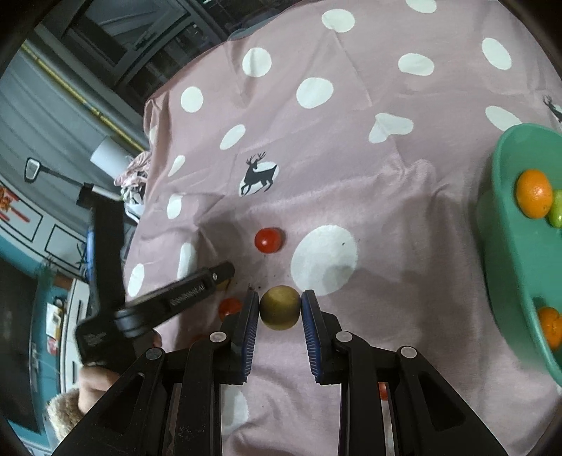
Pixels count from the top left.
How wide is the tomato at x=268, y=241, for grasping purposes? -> approximately 30 mm
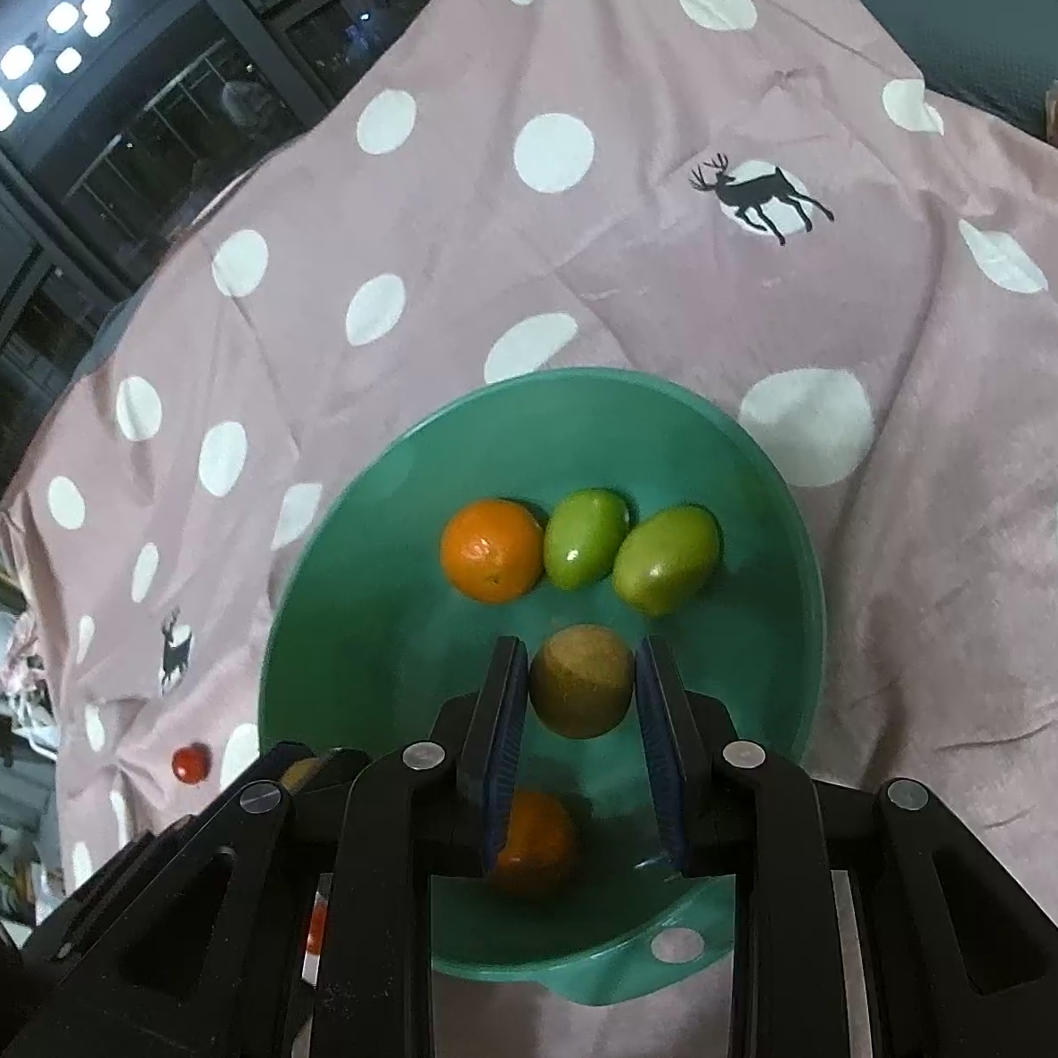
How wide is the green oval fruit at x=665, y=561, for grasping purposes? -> approximately 46 mm
